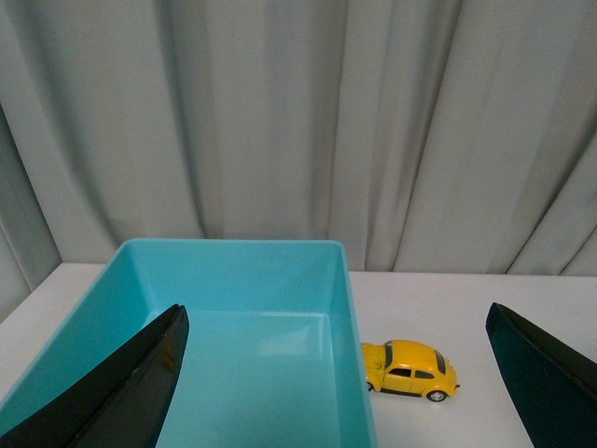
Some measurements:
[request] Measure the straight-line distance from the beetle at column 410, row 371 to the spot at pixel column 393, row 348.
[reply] ~2.5 cm
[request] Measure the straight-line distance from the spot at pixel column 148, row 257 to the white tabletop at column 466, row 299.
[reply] ~39.8 cm
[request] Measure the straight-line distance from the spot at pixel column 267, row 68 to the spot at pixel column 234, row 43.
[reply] ~3.9 cm
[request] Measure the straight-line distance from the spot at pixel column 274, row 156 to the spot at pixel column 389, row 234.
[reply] ~18.6 cm
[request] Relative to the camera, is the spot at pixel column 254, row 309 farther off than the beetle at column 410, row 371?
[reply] Yes
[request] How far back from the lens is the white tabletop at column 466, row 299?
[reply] ~48.4 cm
